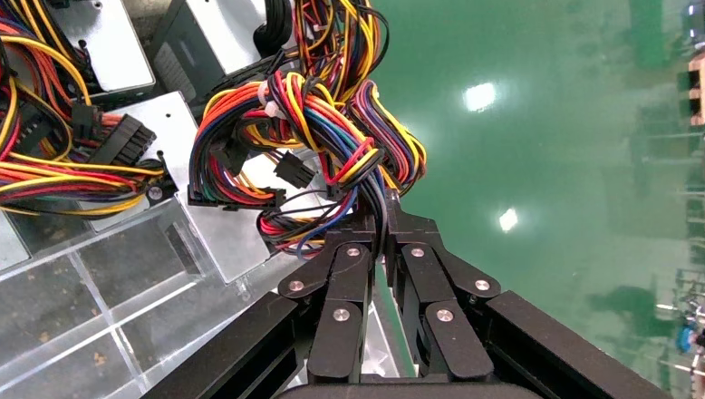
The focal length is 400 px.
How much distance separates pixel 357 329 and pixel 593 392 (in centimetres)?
4.6

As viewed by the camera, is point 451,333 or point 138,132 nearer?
point 451,333

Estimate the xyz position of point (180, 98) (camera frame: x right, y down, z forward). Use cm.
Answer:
(-11.0, -6.5, 25.3)

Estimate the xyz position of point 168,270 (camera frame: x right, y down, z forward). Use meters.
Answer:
(-0.183, 0.071, 0.391)

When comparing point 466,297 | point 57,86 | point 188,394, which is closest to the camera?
point 188,394

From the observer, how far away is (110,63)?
23.9cm

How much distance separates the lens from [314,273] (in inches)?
4.36

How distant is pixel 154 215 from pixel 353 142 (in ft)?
1.023

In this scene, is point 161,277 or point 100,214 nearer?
point 100,214

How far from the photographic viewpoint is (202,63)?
294 millimetres

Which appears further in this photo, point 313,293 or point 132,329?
point 132,329

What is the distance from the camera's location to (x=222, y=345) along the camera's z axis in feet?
0.269

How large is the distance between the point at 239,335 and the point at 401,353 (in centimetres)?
48.4

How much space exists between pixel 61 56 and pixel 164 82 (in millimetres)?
172

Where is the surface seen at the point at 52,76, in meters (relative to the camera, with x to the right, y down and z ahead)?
(-0.154, -0.063, 0.200)

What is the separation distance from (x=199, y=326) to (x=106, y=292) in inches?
3.80

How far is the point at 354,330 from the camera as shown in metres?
0.086

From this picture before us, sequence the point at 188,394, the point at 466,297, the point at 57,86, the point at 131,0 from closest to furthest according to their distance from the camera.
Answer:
the point at 188,394
the point at 466,297
the point at 57,86
the point at 131,0

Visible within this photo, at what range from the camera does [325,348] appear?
8.1 centimetres

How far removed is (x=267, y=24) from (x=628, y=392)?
285 mm

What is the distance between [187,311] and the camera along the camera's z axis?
404mm

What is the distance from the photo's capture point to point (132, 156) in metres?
0.228

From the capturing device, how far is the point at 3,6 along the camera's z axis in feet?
0.633
